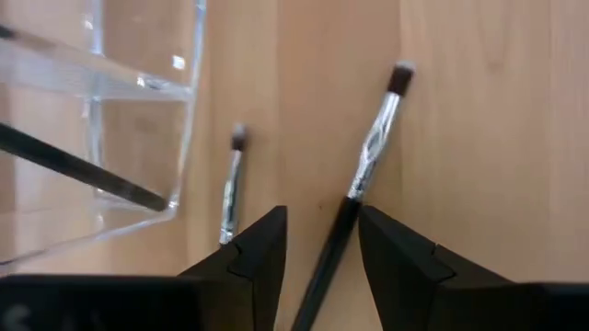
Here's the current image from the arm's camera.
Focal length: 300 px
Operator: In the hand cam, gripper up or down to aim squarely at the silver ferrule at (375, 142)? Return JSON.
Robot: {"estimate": "up"}
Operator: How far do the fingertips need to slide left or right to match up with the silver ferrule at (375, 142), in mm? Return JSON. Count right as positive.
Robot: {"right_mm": 18}
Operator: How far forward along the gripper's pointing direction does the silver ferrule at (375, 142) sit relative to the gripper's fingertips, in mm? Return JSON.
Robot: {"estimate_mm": 9}
